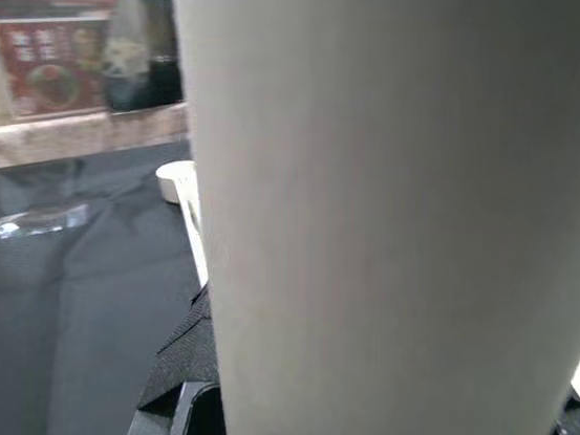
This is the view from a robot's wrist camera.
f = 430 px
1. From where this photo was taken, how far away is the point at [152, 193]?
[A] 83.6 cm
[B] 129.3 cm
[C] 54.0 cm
C
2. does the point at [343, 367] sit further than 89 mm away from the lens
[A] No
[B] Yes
A
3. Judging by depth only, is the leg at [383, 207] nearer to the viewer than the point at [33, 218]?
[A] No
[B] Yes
B
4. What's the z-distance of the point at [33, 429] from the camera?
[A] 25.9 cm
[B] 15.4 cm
A
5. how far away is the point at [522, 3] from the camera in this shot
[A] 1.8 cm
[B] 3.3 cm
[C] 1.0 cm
B
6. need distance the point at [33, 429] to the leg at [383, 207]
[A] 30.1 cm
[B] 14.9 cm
A
